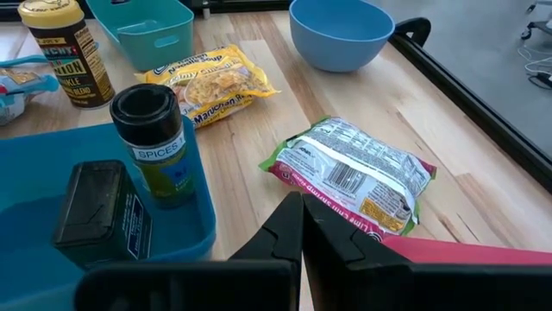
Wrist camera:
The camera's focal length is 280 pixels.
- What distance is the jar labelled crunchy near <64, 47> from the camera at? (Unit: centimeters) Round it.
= 27
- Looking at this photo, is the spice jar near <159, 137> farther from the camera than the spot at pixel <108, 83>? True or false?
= false
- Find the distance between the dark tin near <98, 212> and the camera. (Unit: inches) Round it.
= 6
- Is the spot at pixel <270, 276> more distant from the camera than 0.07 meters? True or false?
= false
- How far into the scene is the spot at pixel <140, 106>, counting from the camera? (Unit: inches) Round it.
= 7
